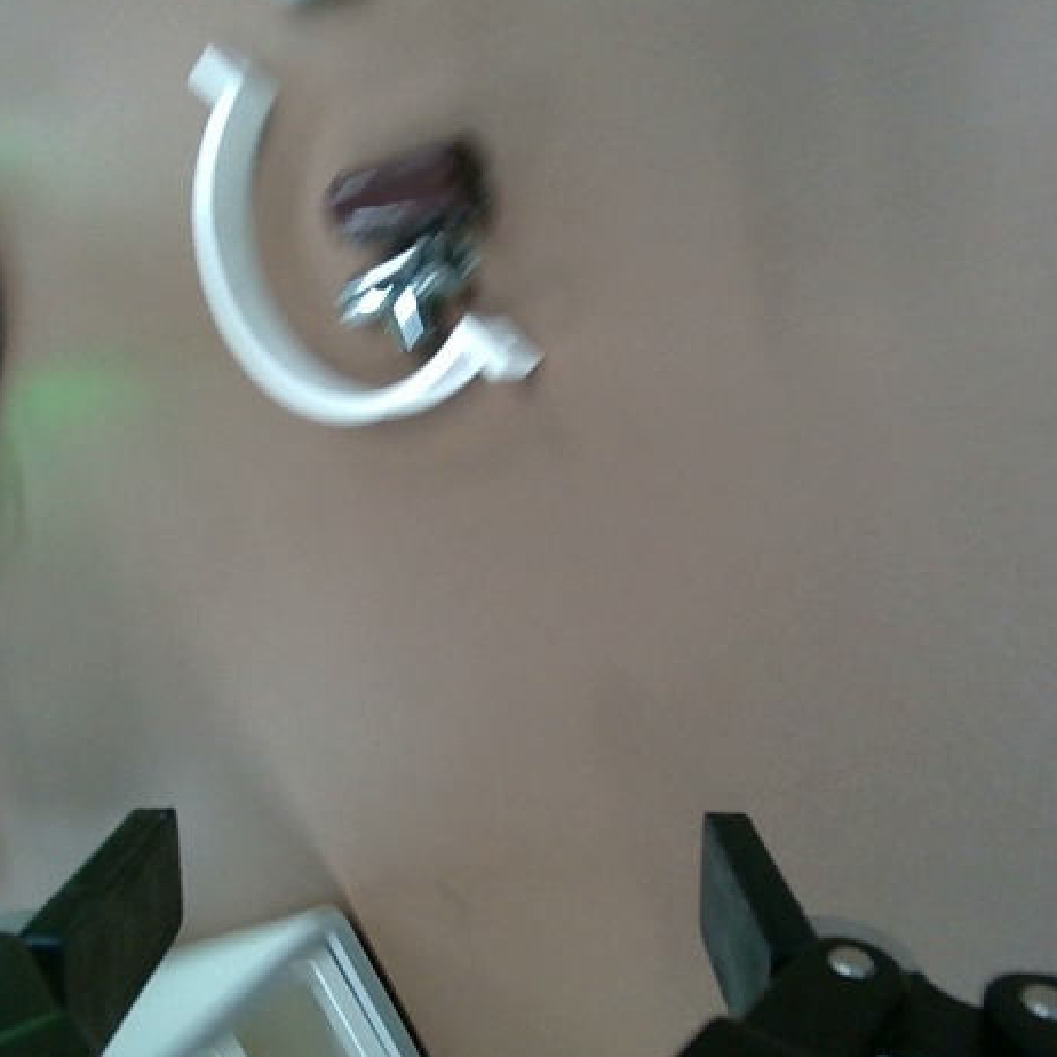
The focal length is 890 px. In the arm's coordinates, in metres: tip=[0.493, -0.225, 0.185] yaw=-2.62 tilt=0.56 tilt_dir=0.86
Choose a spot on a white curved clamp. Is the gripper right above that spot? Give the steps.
White curved clamp: at (486, 346)
Where the gripper would land: (734, 577)
Gap right in the image ≈ -0.091 m
Gap up in the image ≈ 0.082 m
Image right, in the arm's axes = (cos(yaw), sin(yaw)) = (cos(-2.62), sin(-2.62)) = (-0.867, -0.498)
Image up, in the arm's axes = (-sin(yaw), cos(yaw)) = (0.498, -0.867)
Move = gap right × image right + gap up × image up = -0.091 × (-0.867, -0.498) + 0.082 × (0.498, -0.867) = (0.120, -0.026) m
New position = tip + move = (0.493, -0.225) + (0.120, -0.026) = (0.613, -0.251) m
Distance to move = √(0.120² + (-0.026)²) = 0.123 m
Lined up (within 0.02 m)? 0.123 ≥ 0.02, so no
